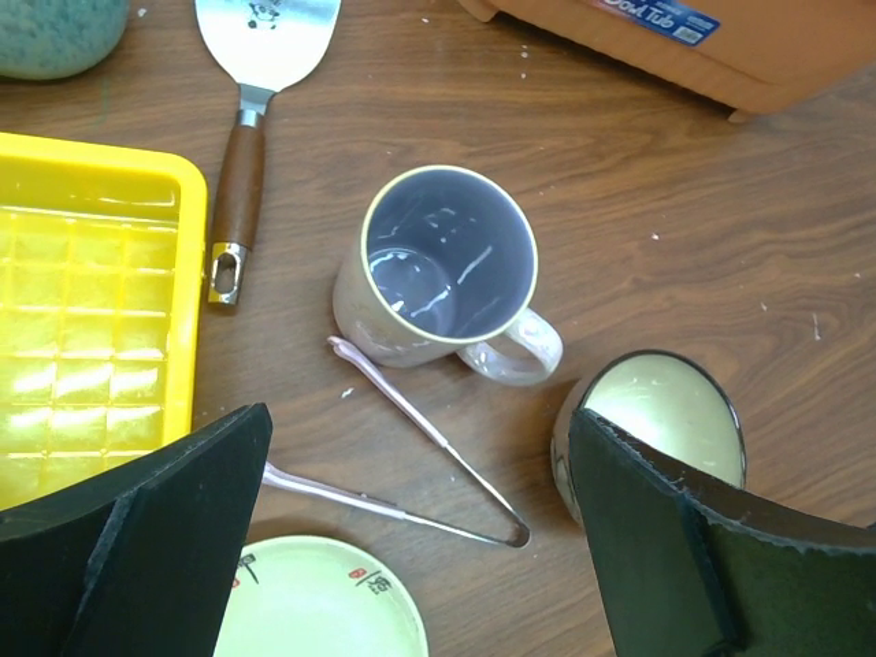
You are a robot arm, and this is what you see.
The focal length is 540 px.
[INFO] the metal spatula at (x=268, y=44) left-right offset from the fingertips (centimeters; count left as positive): +10.5
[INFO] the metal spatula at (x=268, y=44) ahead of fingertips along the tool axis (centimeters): 28.7
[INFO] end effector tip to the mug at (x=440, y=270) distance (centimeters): 21.3
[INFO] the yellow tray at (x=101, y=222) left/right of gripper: left
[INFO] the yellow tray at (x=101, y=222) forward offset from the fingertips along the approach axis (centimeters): 17.0
